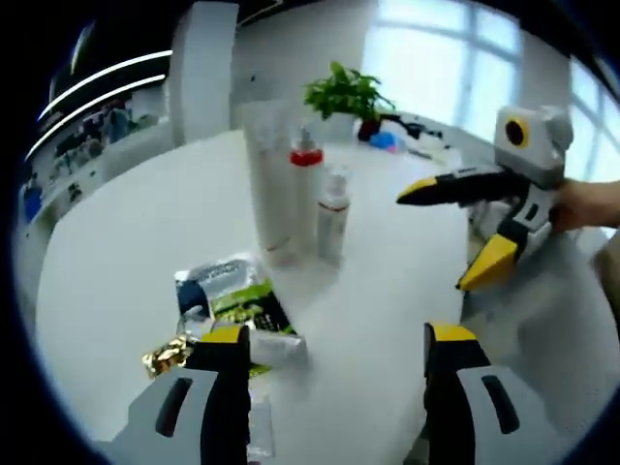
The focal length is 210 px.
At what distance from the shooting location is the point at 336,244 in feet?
0.812

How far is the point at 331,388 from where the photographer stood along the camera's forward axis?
5.79 inches

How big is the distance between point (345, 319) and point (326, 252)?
88mm

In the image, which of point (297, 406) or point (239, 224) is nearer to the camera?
point (297, 406)

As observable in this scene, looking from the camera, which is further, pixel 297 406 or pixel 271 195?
pixel 271 195

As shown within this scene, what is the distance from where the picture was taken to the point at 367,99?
750 millimetres

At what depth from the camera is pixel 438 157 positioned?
80.9 centimetres

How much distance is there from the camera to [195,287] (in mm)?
206

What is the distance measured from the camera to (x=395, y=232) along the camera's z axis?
0.338 metres

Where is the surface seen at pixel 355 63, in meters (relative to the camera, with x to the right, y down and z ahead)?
(0.277, -1.918, 1.639)

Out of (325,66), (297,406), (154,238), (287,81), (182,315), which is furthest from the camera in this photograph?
(287,81)

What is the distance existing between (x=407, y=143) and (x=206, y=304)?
3.255ft

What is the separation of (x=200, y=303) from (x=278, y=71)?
3.004 meters

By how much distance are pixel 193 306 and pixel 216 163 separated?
20.16 inches

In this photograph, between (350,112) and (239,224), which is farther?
(350,112)

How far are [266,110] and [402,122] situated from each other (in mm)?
1199

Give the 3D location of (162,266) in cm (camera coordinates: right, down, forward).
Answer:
(-24.2, 4.1, 22.2)

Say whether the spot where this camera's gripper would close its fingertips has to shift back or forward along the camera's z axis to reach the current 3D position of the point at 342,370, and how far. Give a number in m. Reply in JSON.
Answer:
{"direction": "forward", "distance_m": 0.038}

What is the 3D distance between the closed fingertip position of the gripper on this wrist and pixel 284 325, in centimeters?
8.6

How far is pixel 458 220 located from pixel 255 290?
427mm

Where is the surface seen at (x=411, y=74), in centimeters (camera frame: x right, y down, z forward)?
(82.2, -165.8, 146.1)

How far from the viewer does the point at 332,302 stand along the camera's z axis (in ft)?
0.727

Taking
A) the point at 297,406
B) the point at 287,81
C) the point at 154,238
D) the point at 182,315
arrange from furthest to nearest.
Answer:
1. the point at 287,81
2. the point at 154,238
3. the point at 182,315
4. the point at 297,406

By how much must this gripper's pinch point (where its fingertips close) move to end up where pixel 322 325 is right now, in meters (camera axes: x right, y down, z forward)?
(-0.005, 0.039, 0.075)

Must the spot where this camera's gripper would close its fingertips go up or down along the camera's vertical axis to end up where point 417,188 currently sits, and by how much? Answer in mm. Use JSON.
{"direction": "up", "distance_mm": 99}

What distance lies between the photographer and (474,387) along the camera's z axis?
40mm

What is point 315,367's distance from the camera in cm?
16.2
